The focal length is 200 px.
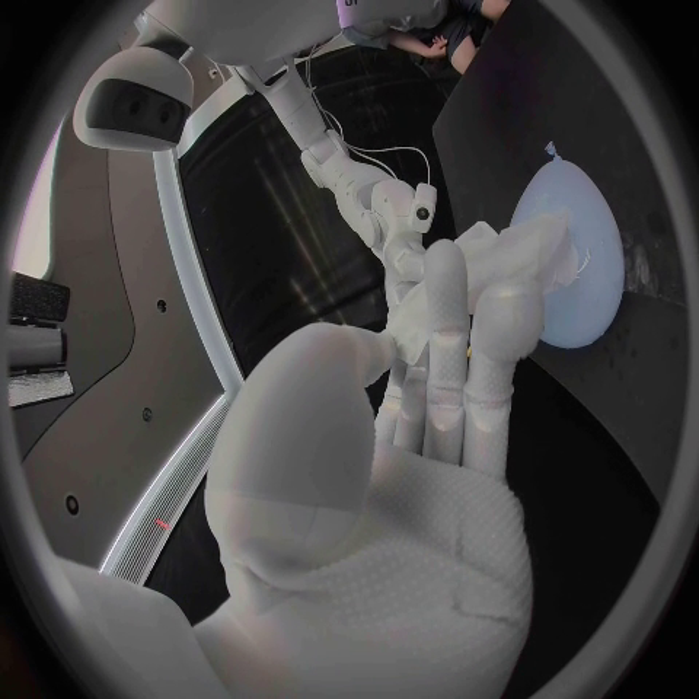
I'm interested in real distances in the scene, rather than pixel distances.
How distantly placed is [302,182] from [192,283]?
0.94 metres

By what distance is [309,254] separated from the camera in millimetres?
1165

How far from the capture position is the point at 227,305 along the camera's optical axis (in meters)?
1.30

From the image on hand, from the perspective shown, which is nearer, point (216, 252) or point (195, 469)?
point (195, 469)

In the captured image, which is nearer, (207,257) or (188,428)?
(188,428)

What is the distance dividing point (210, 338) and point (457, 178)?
1.56 m

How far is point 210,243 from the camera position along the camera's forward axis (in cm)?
116.9

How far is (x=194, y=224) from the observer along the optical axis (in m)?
1.13

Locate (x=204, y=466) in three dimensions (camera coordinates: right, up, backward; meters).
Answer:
(-0.942, -0.592, -0.979)

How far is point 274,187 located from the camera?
1.05m

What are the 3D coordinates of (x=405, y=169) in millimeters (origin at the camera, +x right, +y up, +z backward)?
(335, 903, -1004)

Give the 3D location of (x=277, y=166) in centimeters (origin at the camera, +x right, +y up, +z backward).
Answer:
(-47.6, 95.2, -101.1)

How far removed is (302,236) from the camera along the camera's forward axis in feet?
3.72

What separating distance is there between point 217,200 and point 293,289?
818mm

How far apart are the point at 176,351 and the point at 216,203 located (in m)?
0.88

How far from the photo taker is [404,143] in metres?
0.99

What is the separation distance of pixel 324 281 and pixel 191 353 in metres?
0.95

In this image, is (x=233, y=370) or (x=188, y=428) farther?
(x=233, y=370)

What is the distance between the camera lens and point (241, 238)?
3.769ft

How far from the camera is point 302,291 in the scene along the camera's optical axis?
124.1 cm

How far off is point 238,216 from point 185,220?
0.49 m
